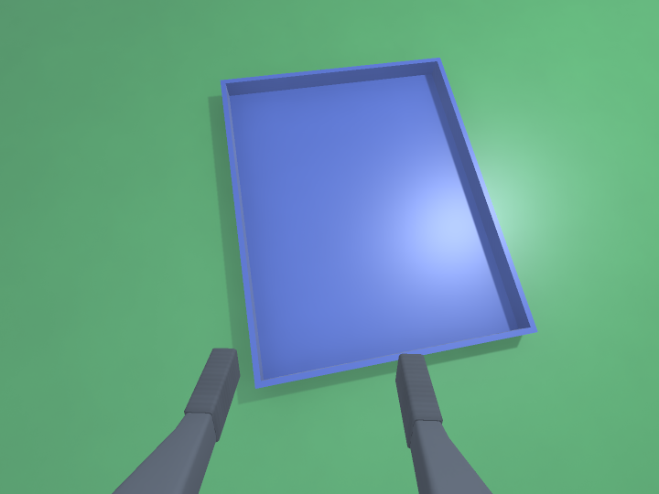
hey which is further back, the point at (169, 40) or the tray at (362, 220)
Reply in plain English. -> The point at (169, 40).
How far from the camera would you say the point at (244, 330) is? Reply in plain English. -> It's roughly 0.262 meters from the lens.
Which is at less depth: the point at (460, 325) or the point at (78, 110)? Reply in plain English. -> It looks like the point at (460, 325) is nearer.
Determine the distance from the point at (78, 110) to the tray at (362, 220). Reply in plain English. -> About 0.276 meters apart.
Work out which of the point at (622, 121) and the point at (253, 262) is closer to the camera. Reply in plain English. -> The point at (253, 262) sits closer.
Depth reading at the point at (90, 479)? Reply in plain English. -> I'd estimate 0.228 meters.
